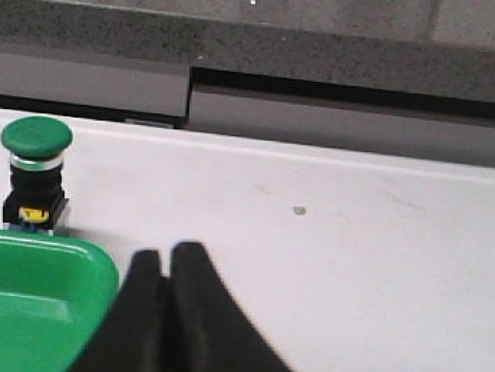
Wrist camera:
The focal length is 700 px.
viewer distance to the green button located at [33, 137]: 37.7 centimeters
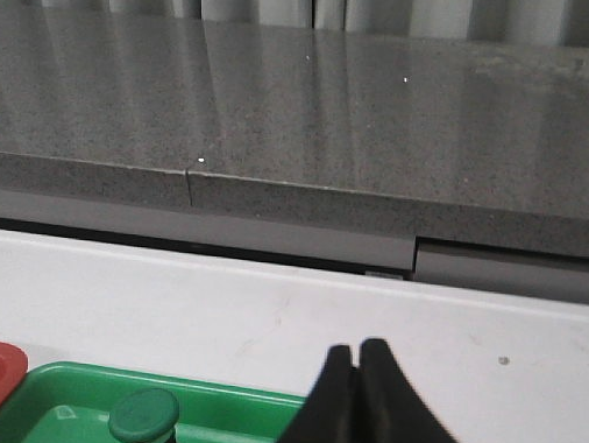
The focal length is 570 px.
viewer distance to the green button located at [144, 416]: 32.8 centimeters
